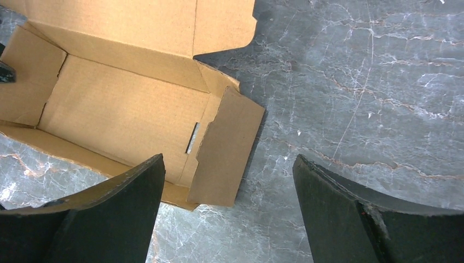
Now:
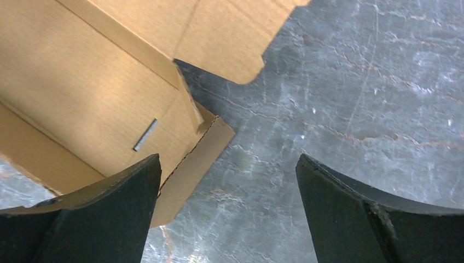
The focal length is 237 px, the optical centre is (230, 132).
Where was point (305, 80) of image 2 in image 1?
[291, 103]
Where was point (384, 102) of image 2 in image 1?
[380, 126]
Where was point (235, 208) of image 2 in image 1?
[214, 220]
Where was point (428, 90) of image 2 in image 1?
[439, 114]
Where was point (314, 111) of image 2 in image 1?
[299, 133]
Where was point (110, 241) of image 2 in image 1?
on the gripper
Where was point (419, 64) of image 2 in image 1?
[425, 86]
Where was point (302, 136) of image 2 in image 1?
[285, 157]
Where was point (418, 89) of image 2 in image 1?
[424, 113]
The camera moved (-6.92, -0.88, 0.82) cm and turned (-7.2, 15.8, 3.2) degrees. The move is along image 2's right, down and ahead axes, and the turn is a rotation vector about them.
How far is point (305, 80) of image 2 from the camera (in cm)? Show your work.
Same point in image 1: (291, 103)
Lens distortion: small
Corrected for the turn = (291, 103) rotated by (7.2, -15.8, -3.2) degrees = (222, 72)
Parallax in x = 222 − 305 = -83 px
Pixels from centre = 222 − 230 = -8 px
Depth = (focal length × move right − pixels from centre × move ahead) / parallax = (237 × (-6.92) − (-8) × 0.82) / (-83) = (-1640.04 − (-6.56)) / (-83) = -1633.48 / (-83) = 19.7 cm
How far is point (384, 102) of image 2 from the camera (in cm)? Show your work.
Same point in image 1: (380, 126)
Lens distortion: small
Corrected for the turn = (380, 126) rotated by (7.2, -15.8, -3.2) degrees = (300, 92)
Parallax in x = 300 − 384 = -84 px
Pixels from centre = 300 − 230 = 70 px
Depth = (focal length × move right − pixels from centre × move ahead) / parallax = (237 × (-6.92) − 70 × 0.82) / (-84) = (-1640.04 − 57.4) / (-84) = -1697.44 / (-84) = 20.2 cm
